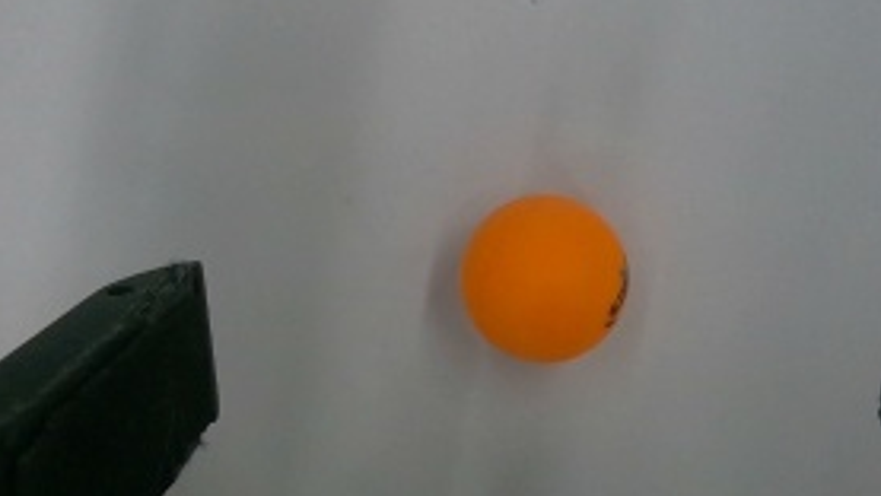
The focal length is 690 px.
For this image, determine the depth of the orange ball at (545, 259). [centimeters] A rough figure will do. 15 centimeters
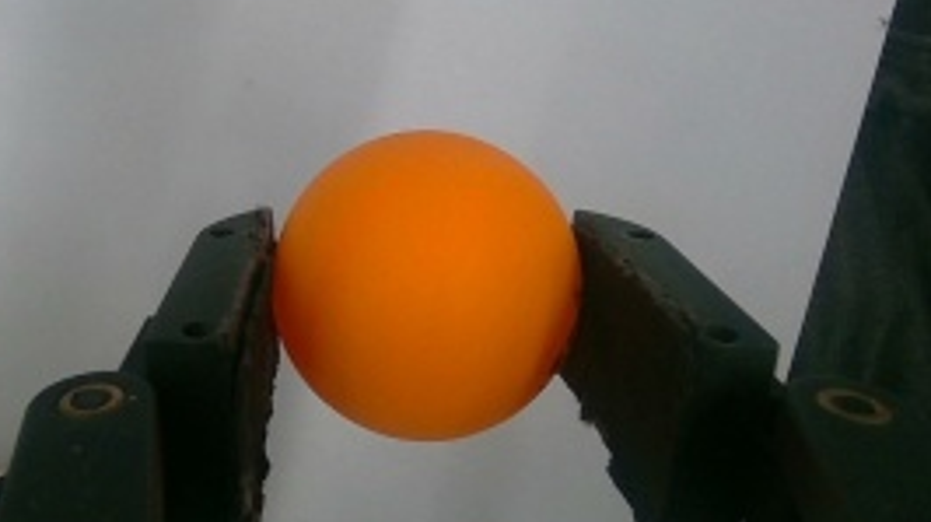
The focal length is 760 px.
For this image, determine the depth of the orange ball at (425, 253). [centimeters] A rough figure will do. 8 centimeters
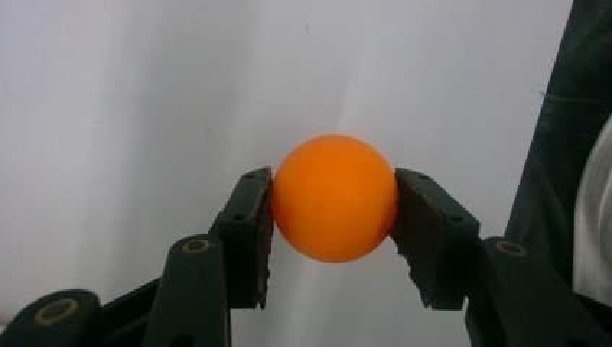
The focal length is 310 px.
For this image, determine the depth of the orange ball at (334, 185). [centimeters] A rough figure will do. 8 centimeters
